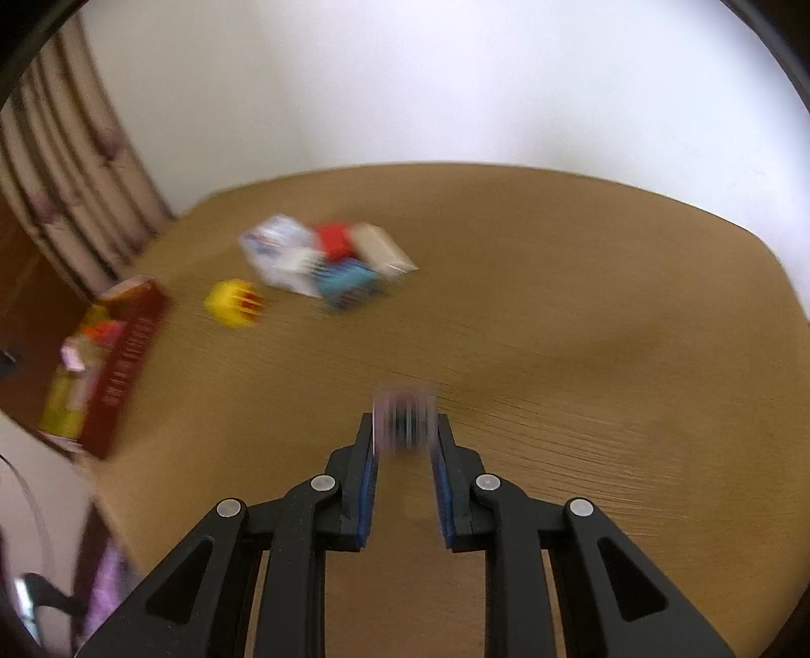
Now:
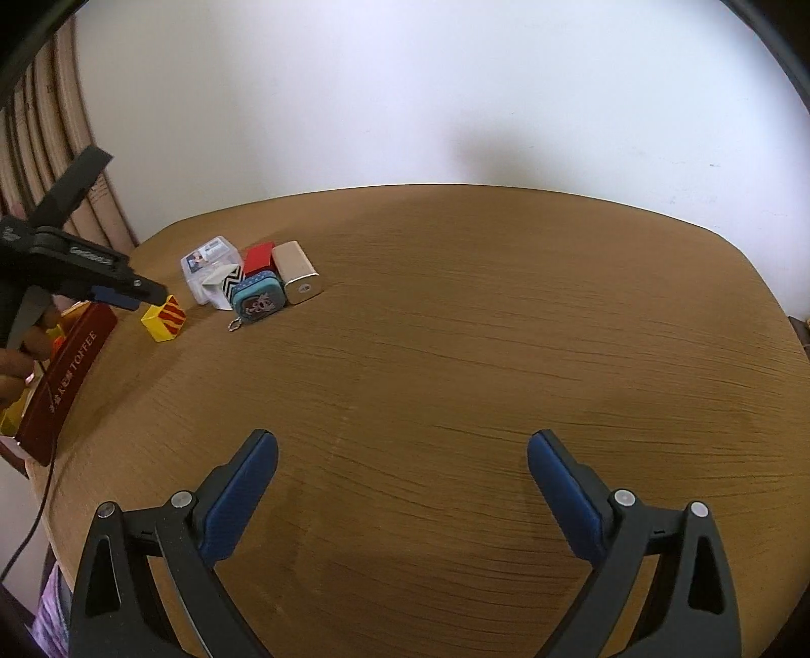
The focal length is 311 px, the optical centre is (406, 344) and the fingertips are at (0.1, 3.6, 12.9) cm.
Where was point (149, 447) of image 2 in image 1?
[236, 438]
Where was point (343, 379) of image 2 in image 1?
[453, 373]
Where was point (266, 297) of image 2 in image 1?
[362, 288]
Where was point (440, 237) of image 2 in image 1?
[521, 231]
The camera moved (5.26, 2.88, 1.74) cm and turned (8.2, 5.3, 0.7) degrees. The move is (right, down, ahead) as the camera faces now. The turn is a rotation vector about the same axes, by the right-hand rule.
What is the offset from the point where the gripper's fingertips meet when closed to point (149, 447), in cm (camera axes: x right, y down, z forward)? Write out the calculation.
In image 1: (236, 438)
Lens distortion: too large to triangulate
Depth ~ 16.6 cm
Right of the camera ~ -19.5 cm
Down from the camera ~ 7.8 cm
Offset = (right, down, depth) - fingertips = (-19.5, 7.8, 16.6) - (0.1, 3.6, 12.9) = (-19.6, 4.2, 3.7) cm
Between the fingers? no
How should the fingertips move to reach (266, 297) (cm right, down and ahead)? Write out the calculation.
In image 1: (362, 288)
Lens distortion: too large to triangulate
Depth ~ 23.6 cm
Right of the camera ~ -11.5 cm
Down from the camera ~ -3.9 cm
Offset = (right, down, depth) - fingertips = (-11.5, -3.9, 23.6) - (0.1, 3.6, 12.9) = (-11.6, -7.5, 10.7) cm
Between the fingers? no
